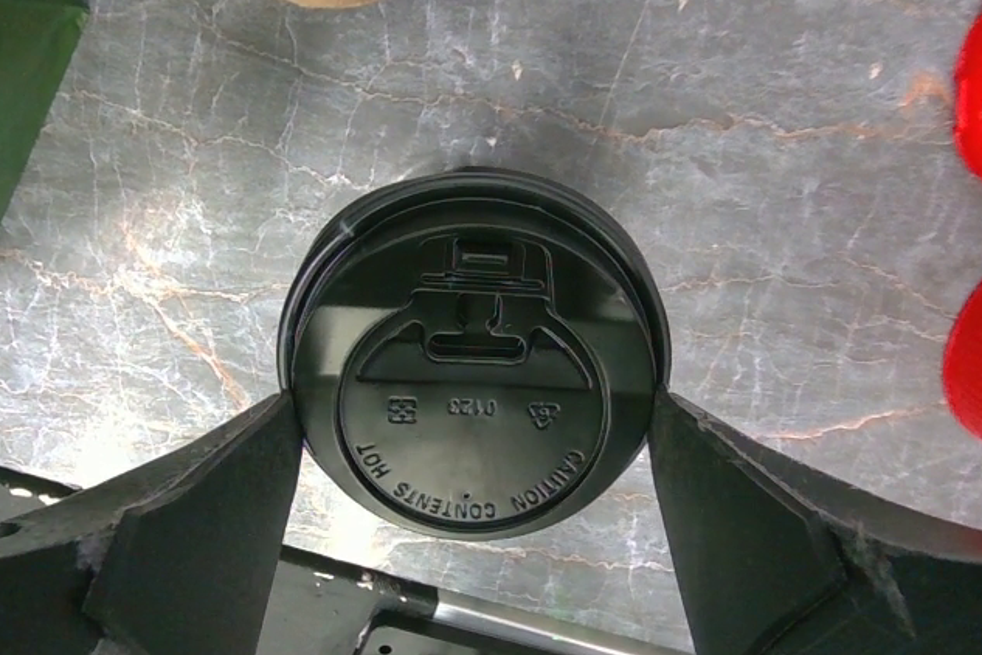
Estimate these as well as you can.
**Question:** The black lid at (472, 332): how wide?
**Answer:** Around 8.0 centimeters.

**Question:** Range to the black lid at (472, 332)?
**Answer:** Around 13.7 centimeters.

